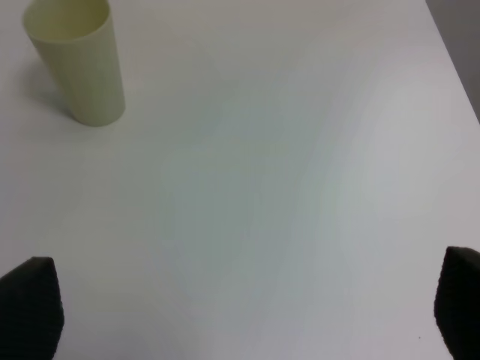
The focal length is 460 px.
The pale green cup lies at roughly 17 inches from the camera.
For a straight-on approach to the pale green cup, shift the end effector 6 inches left and 1 inch up.
